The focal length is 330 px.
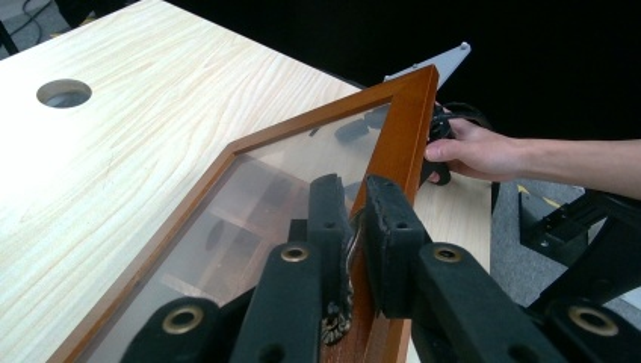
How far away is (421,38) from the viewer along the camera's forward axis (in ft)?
2.400

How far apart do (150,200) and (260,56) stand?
291mm

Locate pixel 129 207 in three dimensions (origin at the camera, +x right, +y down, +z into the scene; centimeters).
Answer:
(-17.9, 2.4, 30.5)

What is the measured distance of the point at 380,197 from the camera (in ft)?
0.306

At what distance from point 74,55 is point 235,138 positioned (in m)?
0.230

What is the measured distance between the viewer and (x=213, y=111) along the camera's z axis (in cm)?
40.9

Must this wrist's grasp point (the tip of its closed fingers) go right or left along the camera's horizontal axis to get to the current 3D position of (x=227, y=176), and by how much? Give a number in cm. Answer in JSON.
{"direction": "left", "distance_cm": 9.6}

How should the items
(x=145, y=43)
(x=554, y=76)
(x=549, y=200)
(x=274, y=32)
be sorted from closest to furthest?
(x=145, y=43) → (x=554, y=76) → (x=274, y=32) → (x=549, y=200)

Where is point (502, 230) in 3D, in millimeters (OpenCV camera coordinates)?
(800, 215, 1435)

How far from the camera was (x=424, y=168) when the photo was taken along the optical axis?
346mm

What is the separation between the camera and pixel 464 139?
357mm

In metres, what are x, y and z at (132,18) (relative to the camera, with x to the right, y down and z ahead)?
(-0.276, -0.239, 0.477)

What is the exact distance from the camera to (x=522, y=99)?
0.721m

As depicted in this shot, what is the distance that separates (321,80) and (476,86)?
0.435 meters

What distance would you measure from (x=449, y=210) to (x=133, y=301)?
34.9 centimetres

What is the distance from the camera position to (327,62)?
87.1cm

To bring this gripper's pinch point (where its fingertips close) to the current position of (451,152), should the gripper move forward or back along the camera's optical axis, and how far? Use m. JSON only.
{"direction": "forward", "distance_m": 0.212}

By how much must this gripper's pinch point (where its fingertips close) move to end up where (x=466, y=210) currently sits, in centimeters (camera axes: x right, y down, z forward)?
(17.7, 3.0, 30.6)

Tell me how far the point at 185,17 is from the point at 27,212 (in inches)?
14.67

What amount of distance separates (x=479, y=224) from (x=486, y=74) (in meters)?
0.458

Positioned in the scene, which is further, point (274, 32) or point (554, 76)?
point (274, 32)

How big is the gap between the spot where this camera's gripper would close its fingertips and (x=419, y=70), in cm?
15.2

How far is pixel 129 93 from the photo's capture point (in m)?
0.390

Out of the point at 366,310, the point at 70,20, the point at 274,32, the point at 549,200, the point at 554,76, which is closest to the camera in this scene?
the point at 366,310

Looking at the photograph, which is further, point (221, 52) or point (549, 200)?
point (549, 200)

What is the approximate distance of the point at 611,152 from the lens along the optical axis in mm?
335

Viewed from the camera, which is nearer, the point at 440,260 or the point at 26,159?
the point at 440,260
